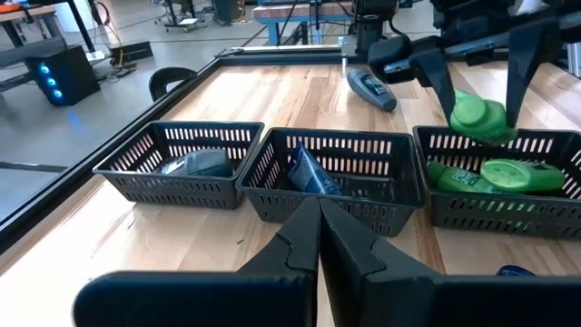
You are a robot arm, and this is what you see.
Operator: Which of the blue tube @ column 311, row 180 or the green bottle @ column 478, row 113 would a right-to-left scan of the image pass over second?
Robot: the blue tube
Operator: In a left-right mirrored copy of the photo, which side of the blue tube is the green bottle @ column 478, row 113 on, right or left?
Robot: left
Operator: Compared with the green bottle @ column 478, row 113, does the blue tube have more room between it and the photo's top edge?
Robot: yes
